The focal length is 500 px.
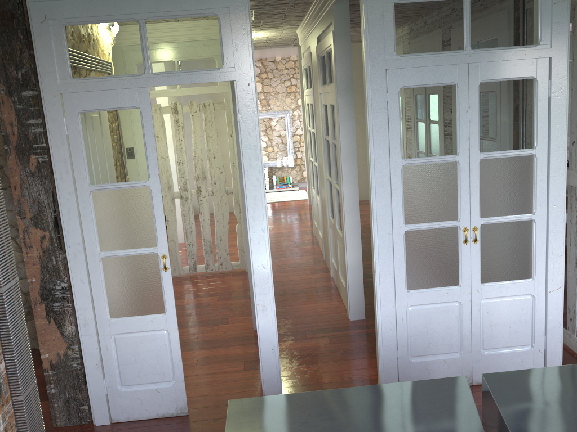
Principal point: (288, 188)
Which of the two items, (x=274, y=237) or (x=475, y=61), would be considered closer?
(x=475, y=61)

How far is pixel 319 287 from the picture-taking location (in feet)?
17.9

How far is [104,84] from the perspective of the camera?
2.95 meters

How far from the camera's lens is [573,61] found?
137 inches

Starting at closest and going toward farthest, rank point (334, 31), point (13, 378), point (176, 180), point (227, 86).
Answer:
1. point (13, 378)
2. point (334, 31)
3. point (227, 86)
4. point (176, 180)

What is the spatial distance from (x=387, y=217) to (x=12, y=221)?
10.6 ft

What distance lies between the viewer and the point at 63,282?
10.4 feet

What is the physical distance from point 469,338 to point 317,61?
3.21 meters

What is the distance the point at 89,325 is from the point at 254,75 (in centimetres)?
190

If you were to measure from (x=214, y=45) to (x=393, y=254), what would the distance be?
174cm

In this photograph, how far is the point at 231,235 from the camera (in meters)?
7.89

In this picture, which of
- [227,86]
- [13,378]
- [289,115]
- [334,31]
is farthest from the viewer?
[289,115]

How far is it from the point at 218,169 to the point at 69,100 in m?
3.04

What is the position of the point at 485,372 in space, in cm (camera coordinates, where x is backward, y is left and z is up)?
(-344, -136, -127)

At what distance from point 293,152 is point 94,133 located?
8.65m

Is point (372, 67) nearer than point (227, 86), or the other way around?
point (372, 67)

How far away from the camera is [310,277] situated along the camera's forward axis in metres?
5.79

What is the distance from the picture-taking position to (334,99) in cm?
435

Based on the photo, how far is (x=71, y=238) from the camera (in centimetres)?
310

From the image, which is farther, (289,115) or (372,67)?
(289,115)

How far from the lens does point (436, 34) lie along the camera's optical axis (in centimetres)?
305

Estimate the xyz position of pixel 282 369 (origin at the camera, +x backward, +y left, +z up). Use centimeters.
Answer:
(-385, 5, -140)

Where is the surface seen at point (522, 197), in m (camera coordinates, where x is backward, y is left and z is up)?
(-3.26, -1.53, -0.06)
